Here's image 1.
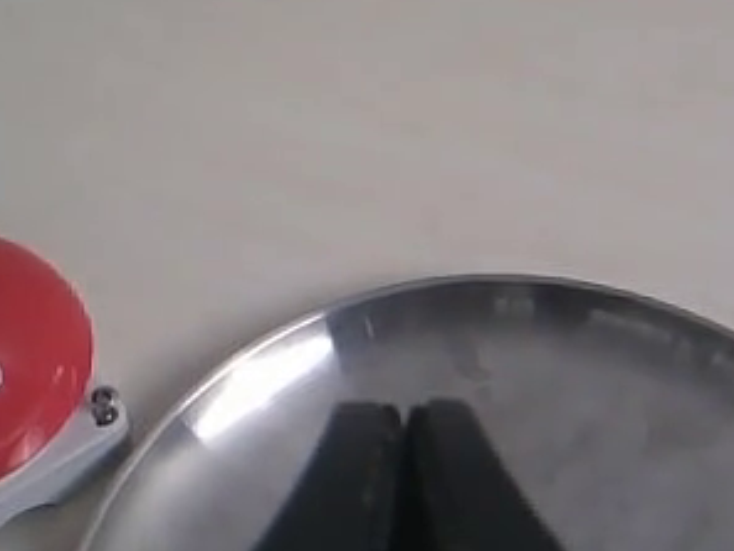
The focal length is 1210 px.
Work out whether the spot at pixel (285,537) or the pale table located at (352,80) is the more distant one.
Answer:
the pale table located at (352,80)
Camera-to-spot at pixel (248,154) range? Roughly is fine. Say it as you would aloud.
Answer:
five hundred seventeen millimetres
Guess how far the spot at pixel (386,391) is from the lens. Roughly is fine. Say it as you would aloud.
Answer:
four hundred twenty-six millimetres
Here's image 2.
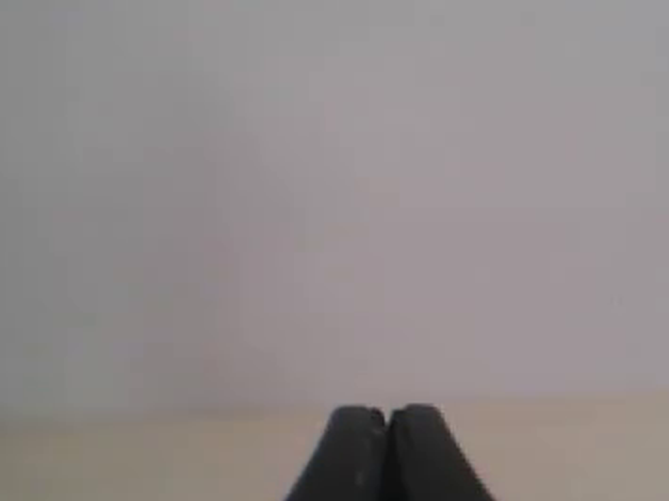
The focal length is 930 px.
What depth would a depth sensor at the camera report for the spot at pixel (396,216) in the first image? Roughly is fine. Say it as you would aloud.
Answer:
four hundred ninety-four millimetres
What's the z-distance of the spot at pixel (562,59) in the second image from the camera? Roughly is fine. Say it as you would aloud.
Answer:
six hundred forty-one millimetres
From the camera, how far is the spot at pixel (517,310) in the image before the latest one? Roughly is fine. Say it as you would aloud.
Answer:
four hundred forty-four millimetres
